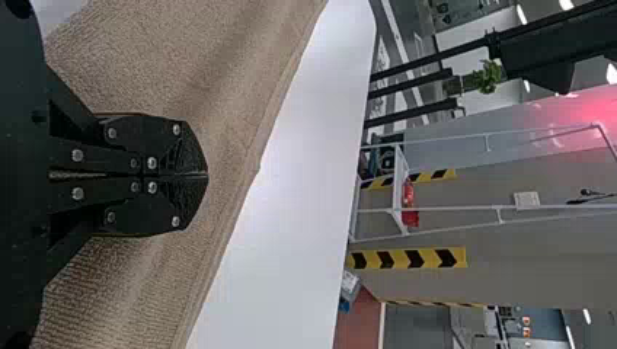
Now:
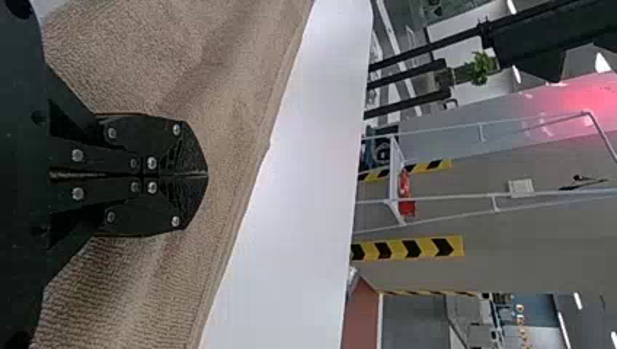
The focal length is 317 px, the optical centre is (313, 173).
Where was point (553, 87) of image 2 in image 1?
[563, 99]
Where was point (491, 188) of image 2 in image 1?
[496, 200]
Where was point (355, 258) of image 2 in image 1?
[357, 267]
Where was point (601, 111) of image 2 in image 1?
[612, 123]
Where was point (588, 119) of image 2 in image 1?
[597, 132]
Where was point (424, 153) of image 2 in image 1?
[429, 162]
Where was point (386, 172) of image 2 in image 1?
[390, 181]
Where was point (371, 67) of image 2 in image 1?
[378, 76]
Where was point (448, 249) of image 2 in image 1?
[452, 260]
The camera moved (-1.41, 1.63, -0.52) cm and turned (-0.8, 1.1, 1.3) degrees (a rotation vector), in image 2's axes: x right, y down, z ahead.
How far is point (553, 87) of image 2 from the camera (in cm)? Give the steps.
Match in image 1: (563, 99)
Lens distortion: small
With the camera's turn undone = (563, 99) rotated by (0.8, -1.1, -1.3) degrees = (552, 90)
Disparity in y = 90 - 87 = 3 px, too small to triangulate
Depth by eye ≈ 222.9 cm
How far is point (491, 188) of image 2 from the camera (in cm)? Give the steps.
Match in image 1: (496, 200)
Lens distortion: small
With the camera's turn undone = (496, 200) rotated by (0.8, -1.1, -1.3) degrees = (488, 191)
Disparity in x = 488 - 491 = -3 px, too small to triangulate
Depth by eye ≈ 200.1 cm
